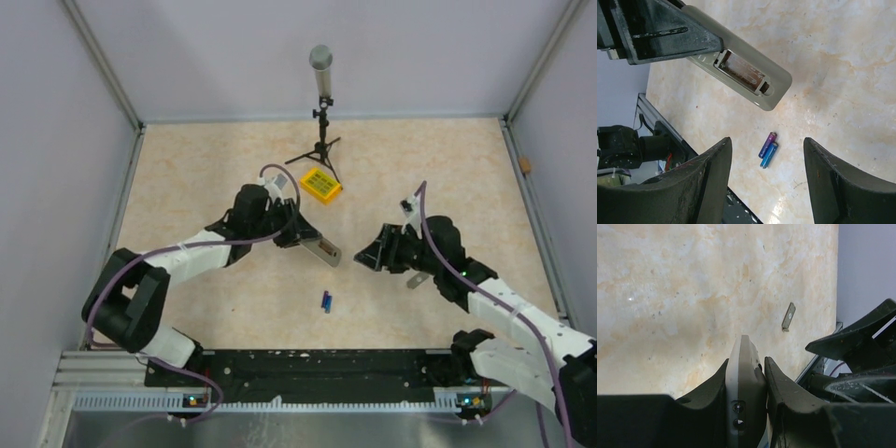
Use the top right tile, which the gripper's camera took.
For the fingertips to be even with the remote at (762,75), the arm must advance 8.0 cm.
